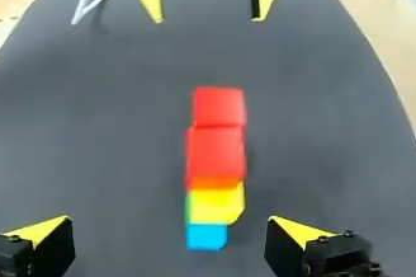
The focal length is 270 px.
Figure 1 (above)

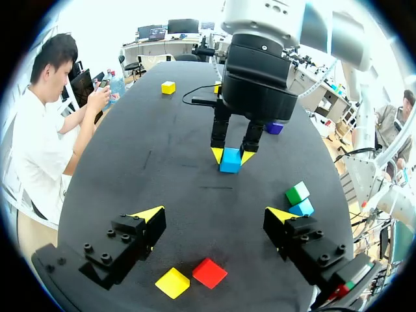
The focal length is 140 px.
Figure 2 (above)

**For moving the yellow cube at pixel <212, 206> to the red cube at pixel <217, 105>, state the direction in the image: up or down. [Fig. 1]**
Up

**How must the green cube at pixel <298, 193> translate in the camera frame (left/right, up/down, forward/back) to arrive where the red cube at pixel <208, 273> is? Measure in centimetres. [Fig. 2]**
Left 15.2 cm, then down 7.5 cm, then back 8.1 cm

